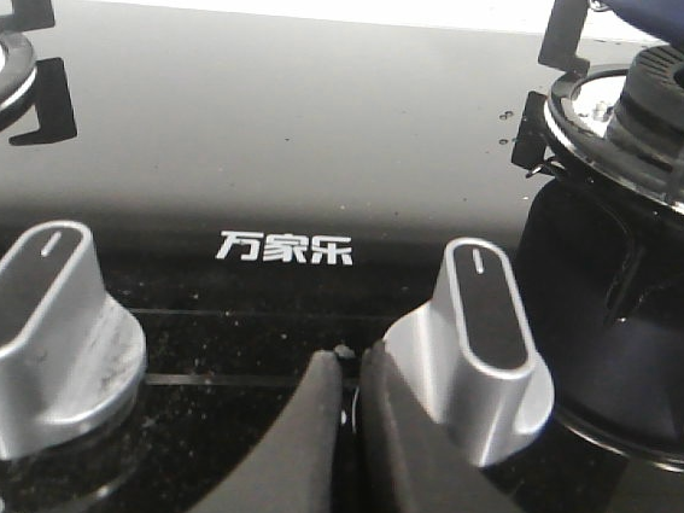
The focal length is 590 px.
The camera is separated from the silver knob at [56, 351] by 5.2 inches.
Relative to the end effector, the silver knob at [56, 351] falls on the left.
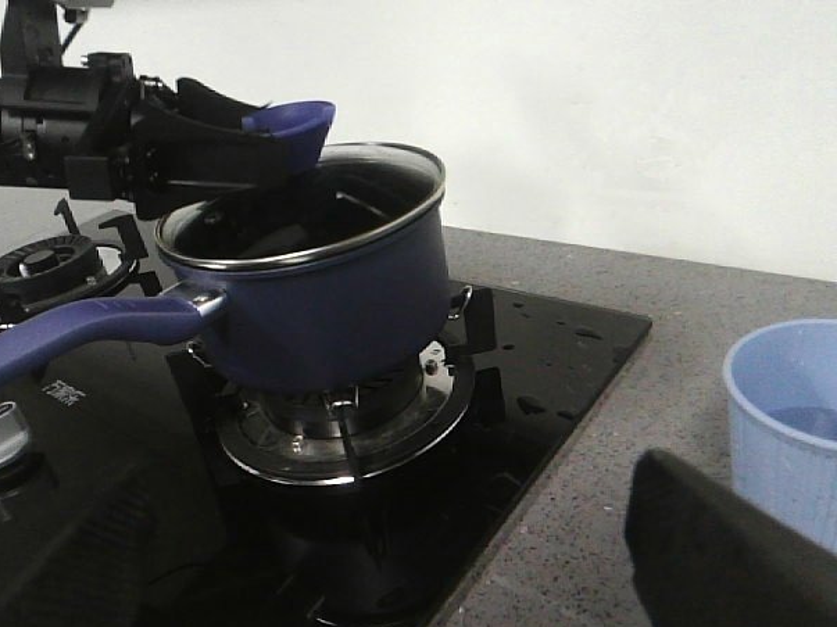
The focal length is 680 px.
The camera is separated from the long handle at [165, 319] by 12.5 inches.
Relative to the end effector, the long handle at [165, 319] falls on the left.
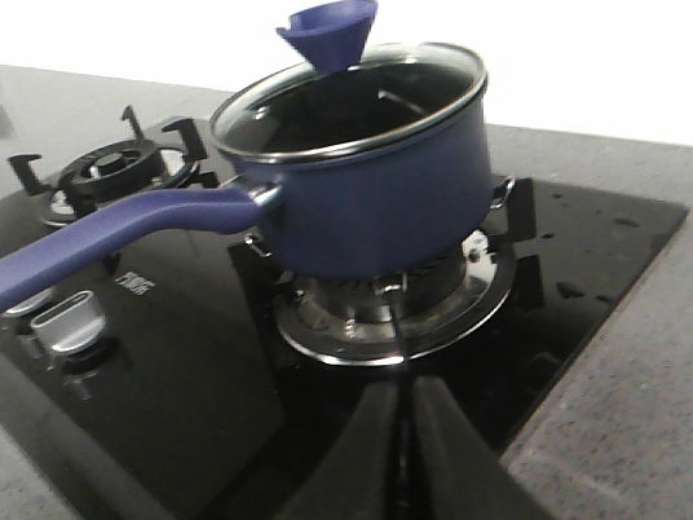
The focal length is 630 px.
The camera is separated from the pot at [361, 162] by 12.5 inches.
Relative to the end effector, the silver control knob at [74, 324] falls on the left.
